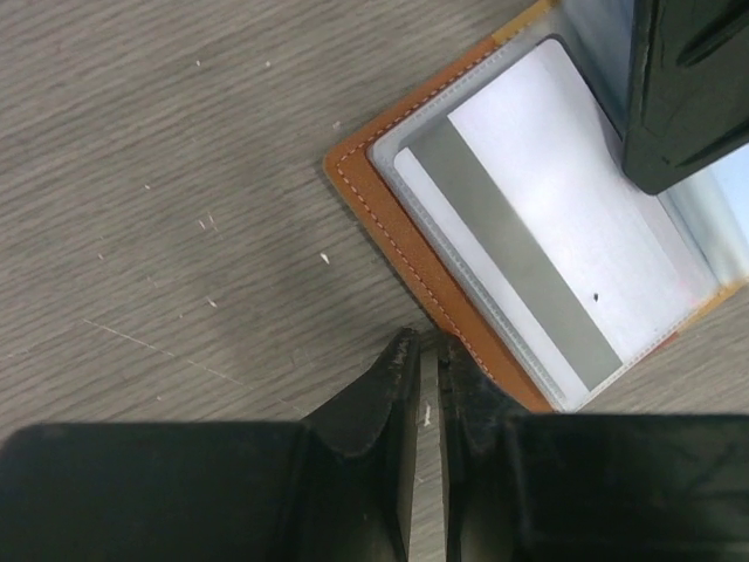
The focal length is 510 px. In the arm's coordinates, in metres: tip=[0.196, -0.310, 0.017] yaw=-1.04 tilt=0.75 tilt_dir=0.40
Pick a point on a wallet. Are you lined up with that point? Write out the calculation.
Wallet: pixel (561, 266)
Where the gripper would land if lowered vertically: (425, 342)
Gap right in the image ~ 0.035 m
Gap up in the image ~ 0.024 m
Image right, in the arm's axes = (cos(yaw), sin(yaw)) = (cos(-1.04), sin(-1.04)) = (0.506, -0.862)
Image up, in the arm's axes = (-sin(yaw), cos(yaw)) = (0.862, 0.506)
Move = gap right * image right + gap up * image up = 0.035 * (0.506, -0.862) + 0.024 * (0.862, 0.506) = (0.038, -0.018) m
New position = tip + move = (0.196, -0.310) + (0.038, -0.018) = (0.234, -0.328) m
Distance to move = sqrt(0.038**2 + (-0.018)**2) = 0.042 m
Lined up (within 0.02 m)? 0.042 >= 0.02, so no
